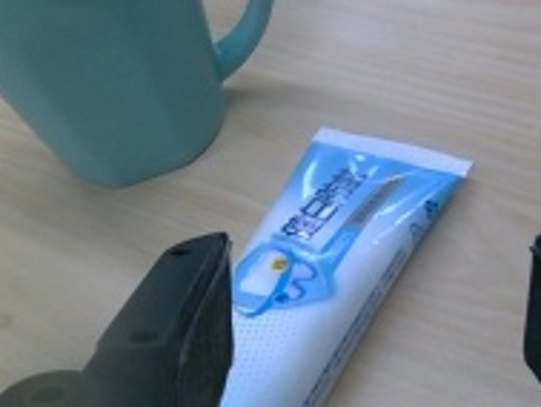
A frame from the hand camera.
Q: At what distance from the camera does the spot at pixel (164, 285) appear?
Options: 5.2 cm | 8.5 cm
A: 8.5 cm
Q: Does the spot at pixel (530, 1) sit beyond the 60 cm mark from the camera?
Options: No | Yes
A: No
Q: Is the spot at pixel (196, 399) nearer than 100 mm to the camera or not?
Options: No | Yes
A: Yes
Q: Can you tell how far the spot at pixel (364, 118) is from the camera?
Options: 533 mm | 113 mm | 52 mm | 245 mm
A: 245 mm
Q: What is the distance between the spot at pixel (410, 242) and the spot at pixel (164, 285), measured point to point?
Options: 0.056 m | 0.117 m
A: 0.117 m
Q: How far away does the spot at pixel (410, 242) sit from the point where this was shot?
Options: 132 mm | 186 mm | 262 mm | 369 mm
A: 186 mm
